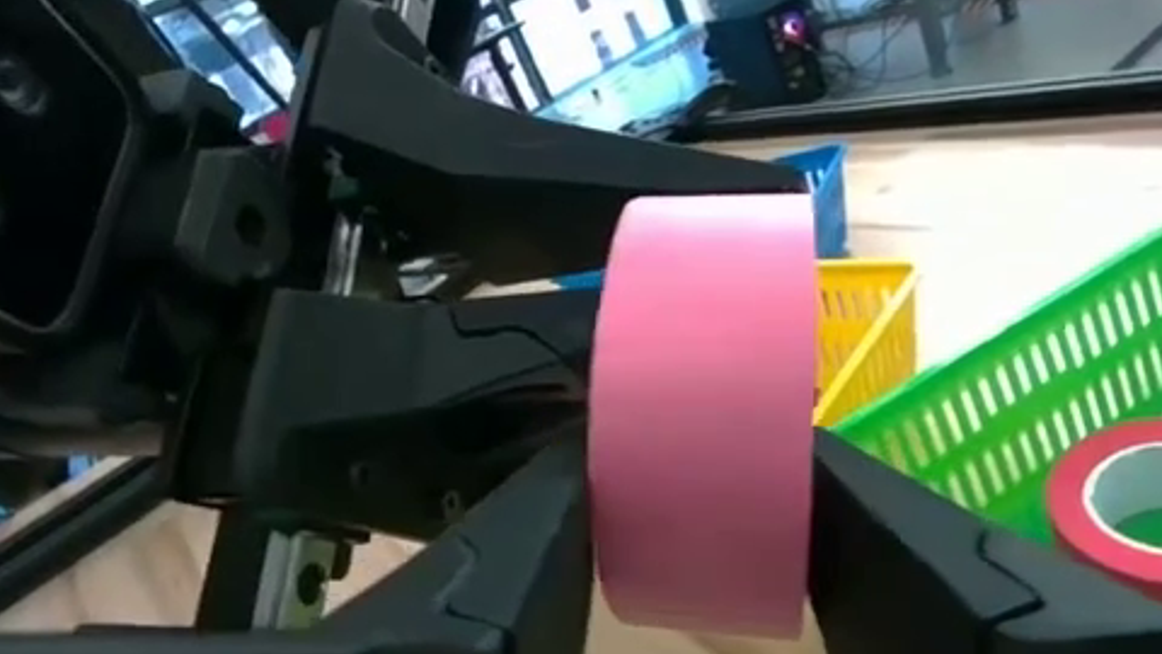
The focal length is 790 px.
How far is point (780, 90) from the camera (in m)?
3.554
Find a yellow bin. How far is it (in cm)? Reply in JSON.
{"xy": [867, 342], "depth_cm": 26.8}
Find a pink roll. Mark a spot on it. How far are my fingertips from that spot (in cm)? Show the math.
Where the fingertips would meet: at (712, 468), depth ≈ 10.9 cm
Pink roll: at (705, 325), depth ≈ 9.1 cm
Forward = object depth - fingertip depth = 9.1 - 10.9 = -1.8 cm
Right of the fingertips ≈ -0.3 cm
Down from the fingertips ≈ -1.9 cm
Straight-line distance = sqrt(forward^2 + right^2 + down^2) = sqrt((-1.8)^2 + (-0.3)^2 + (-1.9)^2) = 2.6 cm
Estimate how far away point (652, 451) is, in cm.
9.0
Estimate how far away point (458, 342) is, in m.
0.120
